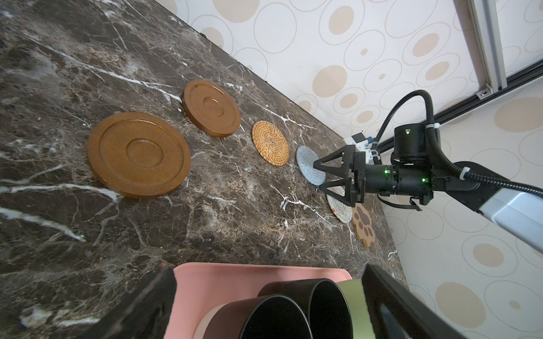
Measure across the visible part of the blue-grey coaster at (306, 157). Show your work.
Real size ≈ 10.6 cm
Opposite edges: (302, 145), (318, 185)
Size in the image = √((318 - 302)² + (185 - 145)²) = 43 px
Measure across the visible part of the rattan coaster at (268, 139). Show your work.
Real size ≈ 10.6 cm
Opposite edges: (256, 122), (284, 164)
Size in the image = √((284 - 256)² + (164 - 122)²) = 50 px
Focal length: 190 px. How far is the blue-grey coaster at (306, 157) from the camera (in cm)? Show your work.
Distance from the camera = focal length × real size / size in the image = 190 × 10.6 / 43 = 46.8 cm
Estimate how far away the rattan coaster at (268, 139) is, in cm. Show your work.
Distance from the camera = focal length × real size / size in the image = 190 × 10.6 / 50 = 40.3 cm
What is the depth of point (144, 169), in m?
0.234
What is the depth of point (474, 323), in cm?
52.9
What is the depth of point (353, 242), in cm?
49.1
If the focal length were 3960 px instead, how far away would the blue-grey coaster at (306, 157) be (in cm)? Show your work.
Distance from the camera = focal length × real size / size in the image = 3960 × 10.6 / 43 = 976.2 cm
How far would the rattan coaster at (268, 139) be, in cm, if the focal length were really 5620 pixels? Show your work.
Distance from the camera = focal length × real size / size in the image = 5620 × 10.6 / 50 = 1191.4 cm
